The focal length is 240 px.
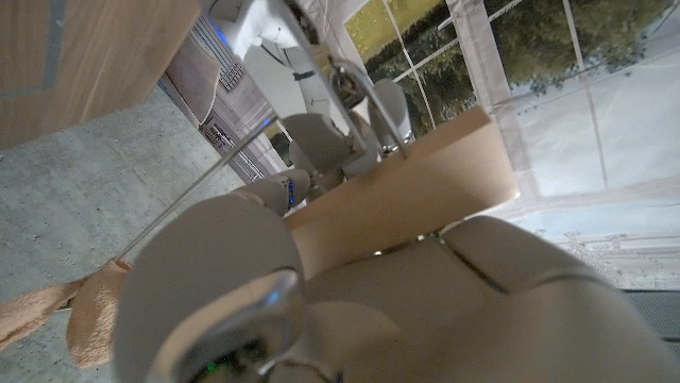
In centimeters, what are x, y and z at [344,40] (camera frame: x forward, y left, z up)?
(44.5, -1.9, 27.0)

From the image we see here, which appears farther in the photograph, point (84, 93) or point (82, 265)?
point (82, 265)

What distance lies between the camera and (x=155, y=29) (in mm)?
463

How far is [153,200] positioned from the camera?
2.265 feet

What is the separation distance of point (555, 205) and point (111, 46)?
2.723 feet

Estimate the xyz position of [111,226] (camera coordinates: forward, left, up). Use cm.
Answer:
(60.8, 57.4, -6.8)

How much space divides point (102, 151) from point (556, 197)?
101.8 centimetres

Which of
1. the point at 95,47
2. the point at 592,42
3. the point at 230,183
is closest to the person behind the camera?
the point at 592,42

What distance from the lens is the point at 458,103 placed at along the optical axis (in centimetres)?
39.9

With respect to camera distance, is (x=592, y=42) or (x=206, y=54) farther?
(x=206, y=54)

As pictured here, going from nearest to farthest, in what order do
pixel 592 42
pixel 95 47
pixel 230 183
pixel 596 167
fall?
1. pixel 592 42
2. pixel 596 167
3. pixel 95 47
4. pixel 230 183

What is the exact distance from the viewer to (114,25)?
0.389m

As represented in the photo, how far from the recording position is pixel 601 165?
344mm

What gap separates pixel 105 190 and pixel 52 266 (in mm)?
182

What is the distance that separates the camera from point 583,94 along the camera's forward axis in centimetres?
31.1

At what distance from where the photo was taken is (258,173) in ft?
2.515

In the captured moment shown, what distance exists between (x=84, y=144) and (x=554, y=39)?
0.964 metres

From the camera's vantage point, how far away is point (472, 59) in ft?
1.195

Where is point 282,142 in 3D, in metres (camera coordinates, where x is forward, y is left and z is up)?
(0.670, 0.149, 0.143)

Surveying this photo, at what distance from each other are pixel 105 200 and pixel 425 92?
79.5cm

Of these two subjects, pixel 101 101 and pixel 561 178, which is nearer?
pixel 561 178

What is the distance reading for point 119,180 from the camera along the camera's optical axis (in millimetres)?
639

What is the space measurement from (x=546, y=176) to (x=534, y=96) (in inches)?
4.82
